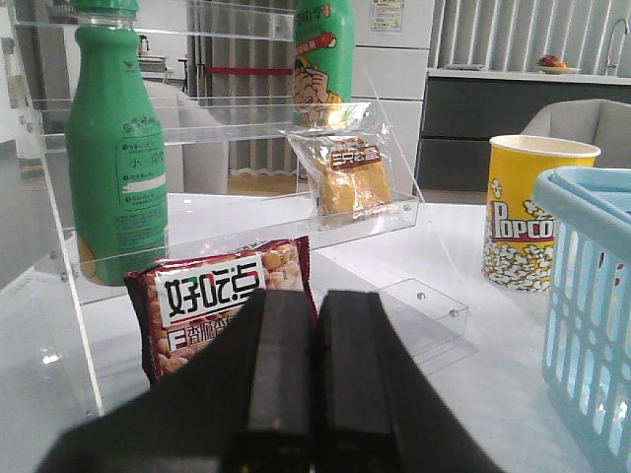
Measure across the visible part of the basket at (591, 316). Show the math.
Actual size ≈ 21.9 cm
Opposite edges: (582, 167), (582, 449)
Size in the image = 449 - 167 = 282 px
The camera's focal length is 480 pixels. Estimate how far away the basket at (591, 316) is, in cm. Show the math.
Depth = focal length · actual size / size in the image = 480 · 21.9 / 282 = 37.3 cm
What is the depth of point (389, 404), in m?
0.07
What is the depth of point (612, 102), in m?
1.59
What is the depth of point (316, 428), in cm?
7.2
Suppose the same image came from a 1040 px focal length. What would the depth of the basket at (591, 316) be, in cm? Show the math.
Depth = focal length · actual size / size in the image = 1040 · 21.9 / 282 = 80.8 cm
